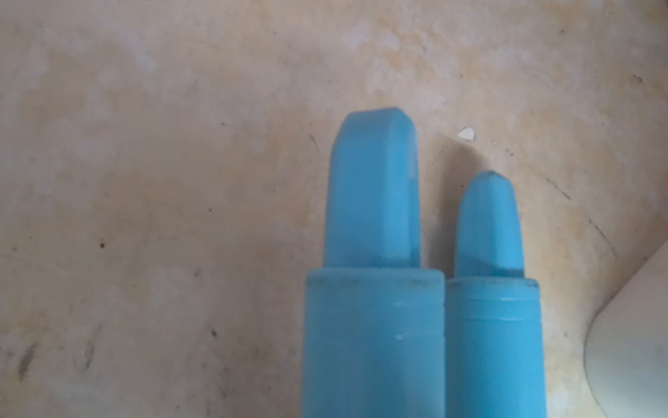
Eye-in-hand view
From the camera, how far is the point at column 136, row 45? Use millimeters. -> Roughly 144 millimetres.
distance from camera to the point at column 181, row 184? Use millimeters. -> Roughly 139 millimetres.
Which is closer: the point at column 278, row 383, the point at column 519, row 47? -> The point at column 278, row 383.
